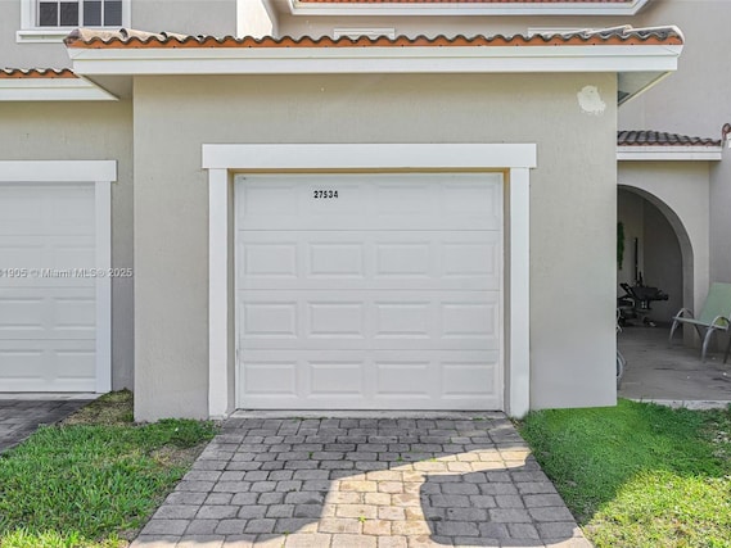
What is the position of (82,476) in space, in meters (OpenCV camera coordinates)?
(-2.32, 1.67, 4.69)

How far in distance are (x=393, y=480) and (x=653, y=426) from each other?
3000mm

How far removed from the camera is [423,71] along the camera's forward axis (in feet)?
19.2

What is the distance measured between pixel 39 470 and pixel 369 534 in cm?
296

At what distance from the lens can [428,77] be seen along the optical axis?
20.0 feet

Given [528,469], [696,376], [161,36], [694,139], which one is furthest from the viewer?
[694,139]

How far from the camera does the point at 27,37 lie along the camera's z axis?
8.90 meters

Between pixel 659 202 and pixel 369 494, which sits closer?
pixel 369 494

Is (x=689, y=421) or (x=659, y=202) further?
(x=659, y=202)

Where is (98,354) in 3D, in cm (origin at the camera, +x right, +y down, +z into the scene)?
(-352, 107, 751)

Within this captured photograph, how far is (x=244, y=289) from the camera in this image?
6.49m

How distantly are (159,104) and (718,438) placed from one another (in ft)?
22.3

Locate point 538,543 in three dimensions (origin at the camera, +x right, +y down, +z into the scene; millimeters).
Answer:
(1152, 1790, 3705)

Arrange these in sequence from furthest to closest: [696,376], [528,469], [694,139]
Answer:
[694,139] → [696,376] → [528,469]

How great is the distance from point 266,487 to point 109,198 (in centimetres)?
464

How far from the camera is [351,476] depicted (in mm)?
4754

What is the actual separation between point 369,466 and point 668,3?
13.0 m

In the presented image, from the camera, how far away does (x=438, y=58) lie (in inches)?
229

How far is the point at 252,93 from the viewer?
6.18 meters

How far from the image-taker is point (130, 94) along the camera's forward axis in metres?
6.88

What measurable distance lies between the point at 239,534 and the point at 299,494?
67 centimetres

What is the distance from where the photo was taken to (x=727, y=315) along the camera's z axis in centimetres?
927

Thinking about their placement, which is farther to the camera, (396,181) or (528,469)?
(396,181)
